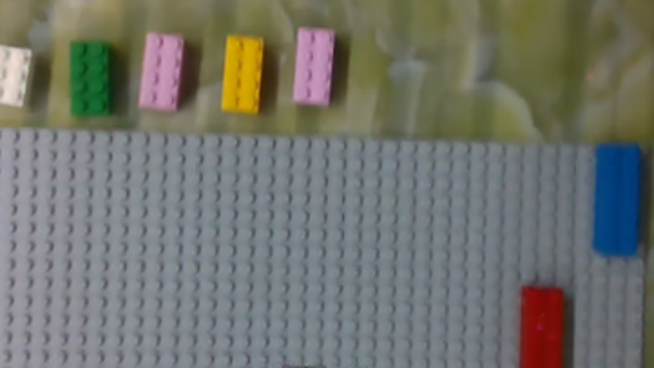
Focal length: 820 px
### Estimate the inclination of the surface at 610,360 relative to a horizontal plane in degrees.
1

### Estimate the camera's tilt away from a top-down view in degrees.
3

